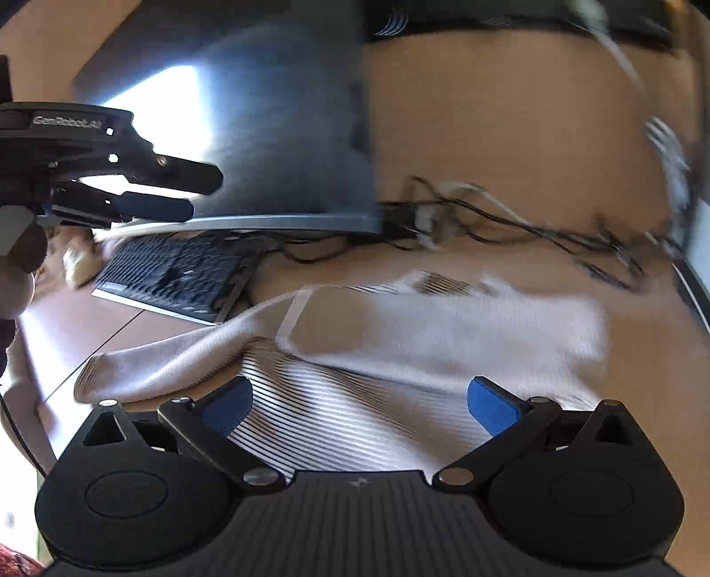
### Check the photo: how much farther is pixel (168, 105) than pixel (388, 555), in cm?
approximately 29.0 centimetres

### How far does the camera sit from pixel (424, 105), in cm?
approximately 39.7 centimetres

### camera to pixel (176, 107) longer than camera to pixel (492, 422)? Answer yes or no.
yes

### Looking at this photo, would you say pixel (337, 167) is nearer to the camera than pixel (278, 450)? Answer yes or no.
no

